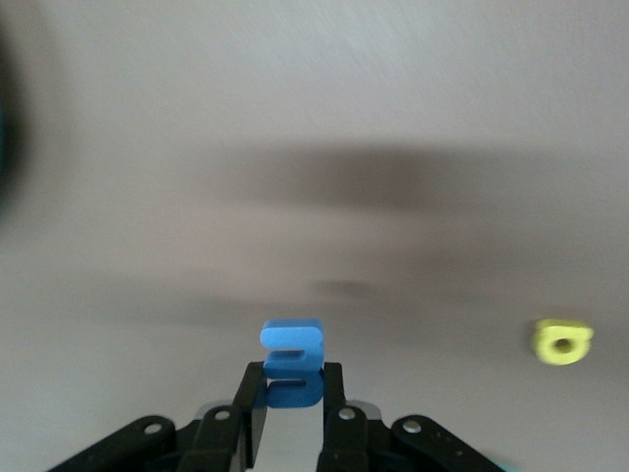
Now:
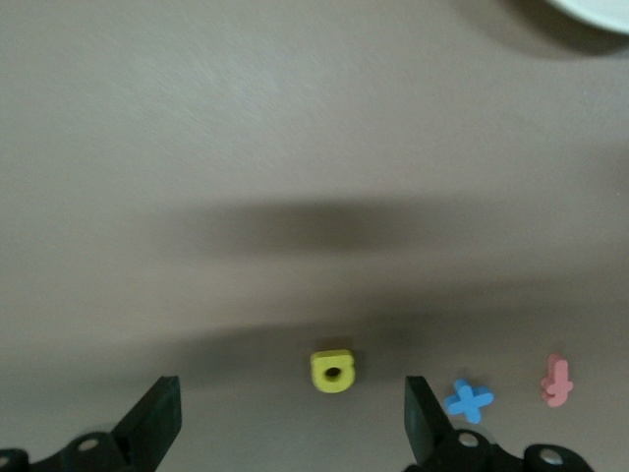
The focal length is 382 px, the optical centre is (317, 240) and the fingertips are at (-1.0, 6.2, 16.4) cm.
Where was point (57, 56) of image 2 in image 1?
out of view
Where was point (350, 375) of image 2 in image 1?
[583, 350]
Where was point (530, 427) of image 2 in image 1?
out of view
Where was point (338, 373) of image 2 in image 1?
[566, 345]
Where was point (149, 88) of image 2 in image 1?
out of view
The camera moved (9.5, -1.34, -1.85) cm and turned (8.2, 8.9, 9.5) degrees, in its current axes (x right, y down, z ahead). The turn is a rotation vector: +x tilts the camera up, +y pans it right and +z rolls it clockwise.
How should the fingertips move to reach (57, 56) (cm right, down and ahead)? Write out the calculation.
Match in image 1: out of view, so can't triangulate
Estimated depth ≈ 18.7 cm
Right of the camera ≈ -12.9 cm
Down from the camera ≈ -9.1 cm
Offset = (right, down, depth) - fingertips = (-12.9, -9.1, 18.7) - (-1.0, 6.2, 16.4) = (-11.9, -15.3, 2.3) cm
Is that point where the fingertips would close? no
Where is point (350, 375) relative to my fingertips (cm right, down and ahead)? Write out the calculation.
Match in image 1: (583, 350)
Lens distortion: small
Corrected for the turn = (583, 350) rotated by (-8.2, -8.9, -9.5) degrees = (529, 359)
Shift in x = 529 - 350 = 179 px
Pixels from centre = 529 - 317 = 212 px
Depth = (focal length × move right - pixels from centre × move ahead) / shift = (382 × 9.5 - 212 × (-1.85)) / 179 = (3629 - (-392.2)) / 179 = 4021.2 / 179 = 22.5 cm
Right of the camera = (x - centre x) × depth / focal length = (350 - 317) × 22.5 / 382 = 1.9 cm
Down from the camera = (y - centre y) × depth / focal length = (375 - 240) × 22.5 / 382 = 8.0 cm
Offset = (right, down, depth) - fingertips = (1.9, 8.0, 22.5) - (-1.0, 6.2, 16.4) = (2.9, 1.8, 6.1) cm
Is that point where the fingertips would close? no
